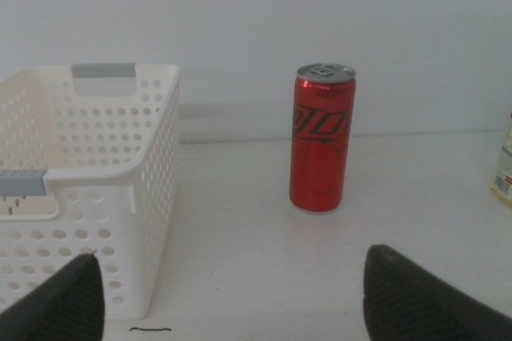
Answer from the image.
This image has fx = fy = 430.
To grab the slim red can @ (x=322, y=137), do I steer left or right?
right
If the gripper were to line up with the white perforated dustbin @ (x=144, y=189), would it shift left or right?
left
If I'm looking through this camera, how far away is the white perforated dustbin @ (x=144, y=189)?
30.8 cm
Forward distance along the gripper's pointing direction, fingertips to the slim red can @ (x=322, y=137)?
29.2 cm
